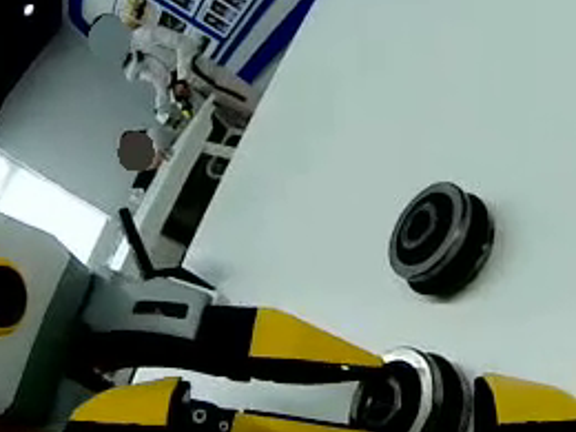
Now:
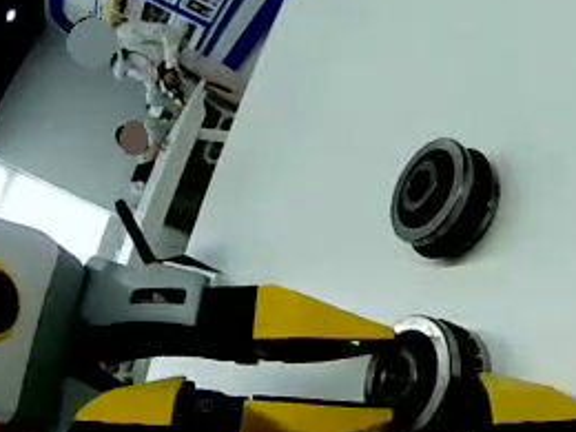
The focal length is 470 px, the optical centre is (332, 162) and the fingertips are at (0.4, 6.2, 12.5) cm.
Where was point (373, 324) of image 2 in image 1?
[363, 352]
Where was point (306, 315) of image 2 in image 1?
[301, 339]
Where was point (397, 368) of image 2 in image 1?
[383, 396]
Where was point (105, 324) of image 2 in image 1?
[106, 330]
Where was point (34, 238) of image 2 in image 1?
[47, 241]
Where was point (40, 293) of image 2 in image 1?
[48, 294]
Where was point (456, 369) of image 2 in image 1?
[439, 398]
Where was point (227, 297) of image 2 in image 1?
[227, 316]
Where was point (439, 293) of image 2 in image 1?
[429, 328]
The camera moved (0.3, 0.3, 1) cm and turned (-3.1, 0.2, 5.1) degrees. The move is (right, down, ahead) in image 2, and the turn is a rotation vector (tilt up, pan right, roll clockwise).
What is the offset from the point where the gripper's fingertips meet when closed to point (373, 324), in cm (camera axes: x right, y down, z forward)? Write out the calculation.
Match in image 1: (363, 352)
Lens distortion: too large to triangulate
Estimated depth: about 14.5 cm
Right of the camera: about 1.3 cm
Down from the camera: about 5.2 cm
From the fingertips = (right, down, depth) - fingertips = (1.3, 5.2, 14.5) - (0.4, 6.2, 12.5) = (0.9, -1.0, 2.0) cm
Between the fingers? no
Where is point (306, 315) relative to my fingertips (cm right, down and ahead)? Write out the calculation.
Match in image 1: (301, 339)
Lens distortion: small
Corrected for the turn = (301, 339) rotated by (3.1, -0.2, -5.1) degrees = (314, 313)
Shift in x = 314 - 306 = 8 px, too small to triangulate
Estimated depth: about 14.7 cm
Right of the camera: about -0.8 cm
Down from the camera: about 5.0 cm
From the fingertips = (right, down, depth) - fingertips = (-0.8, 5.0, 14.7) - (0.4, 6.2, 12.5) = (-1.2, -1.2, 2.2) cm
Between the fingers? no
